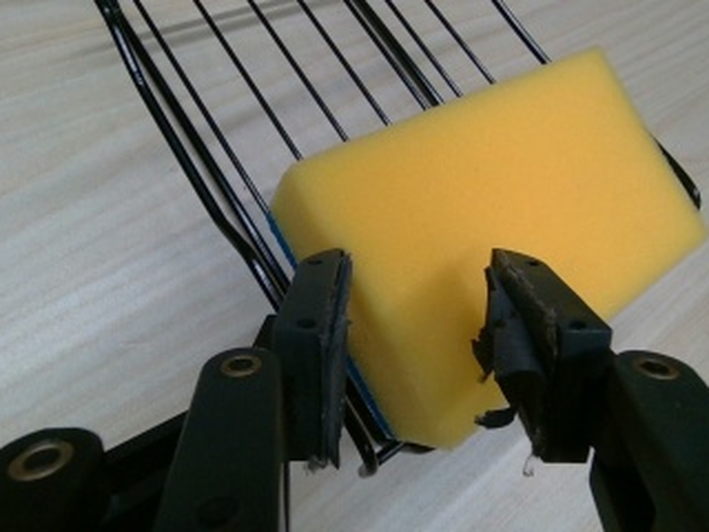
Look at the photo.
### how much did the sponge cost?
can't tell that from the photo

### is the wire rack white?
no, the wire rack is black

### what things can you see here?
a sponge, a black wire rack, a pale wood-look surface and gripper fingers

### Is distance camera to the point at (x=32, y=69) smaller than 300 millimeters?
yes

